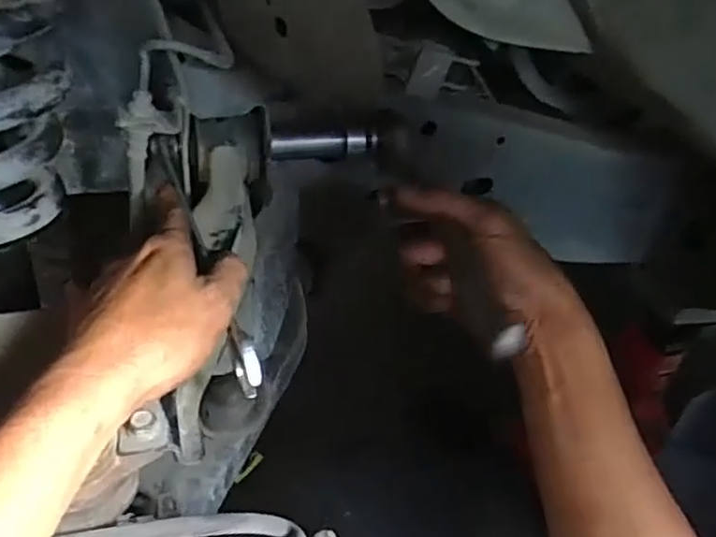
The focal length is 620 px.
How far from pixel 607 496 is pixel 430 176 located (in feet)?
1.073

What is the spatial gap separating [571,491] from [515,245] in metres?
0.149

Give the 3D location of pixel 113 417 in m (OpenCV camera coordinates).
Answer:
(-0.104, 0.064, 0.269)

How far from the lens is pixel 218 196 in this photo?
0.427 m

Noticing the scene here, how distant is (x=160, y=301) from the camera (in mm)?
306

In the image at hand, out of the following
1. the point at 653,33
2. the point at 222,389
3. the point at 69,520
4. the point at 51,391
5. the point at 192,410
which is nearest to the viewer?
the point at 51,391

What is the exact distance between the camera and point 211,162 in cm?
42.8

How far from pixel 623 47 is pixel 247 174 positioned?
28.3cm

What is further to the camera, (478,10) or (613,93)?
(613,93)

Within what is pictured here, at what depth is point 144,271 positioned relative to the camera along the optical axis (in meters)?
0.317

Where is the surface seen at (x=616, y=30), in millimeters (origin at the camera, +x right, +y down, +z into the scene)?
(179, -165, 430)

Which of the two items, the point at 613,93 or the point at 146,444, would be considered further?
the point at 613,93

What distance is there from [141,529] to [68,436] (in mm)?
89

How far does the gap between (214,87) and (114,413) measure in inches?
8.87

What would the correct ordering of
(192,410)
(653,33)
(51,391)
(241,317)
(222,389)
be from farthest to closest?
(222,389) > (241,317) > (653,33) > (192,410) > (51,391)

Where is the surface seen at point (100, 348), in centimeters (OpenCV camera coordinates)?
(-11.4, 3.5, 27.8)

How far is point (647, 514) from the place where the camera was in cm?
33.9

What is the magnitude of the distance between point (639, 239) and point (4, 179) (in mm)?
613

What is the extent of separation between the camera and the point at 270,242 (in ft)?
1.672

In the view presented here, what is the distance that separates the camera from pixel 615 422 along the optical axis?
0.366 metres

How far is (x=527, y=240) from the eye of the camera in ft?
1.293

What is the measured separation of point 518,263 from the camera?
0.387 metres
